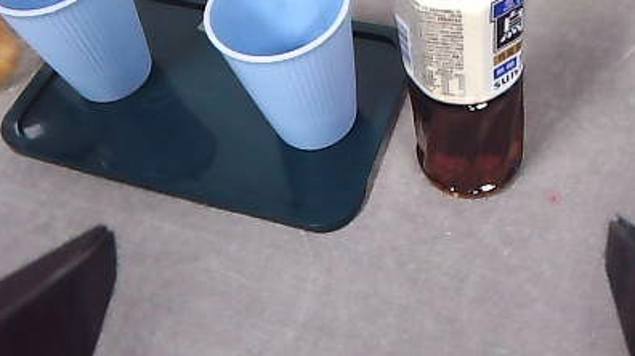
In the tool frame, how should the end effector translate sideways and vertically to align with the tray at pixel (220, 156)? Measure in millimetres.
left: 91; down: 148
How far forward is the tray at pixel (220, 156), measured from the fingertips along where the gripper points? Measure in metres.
0.313
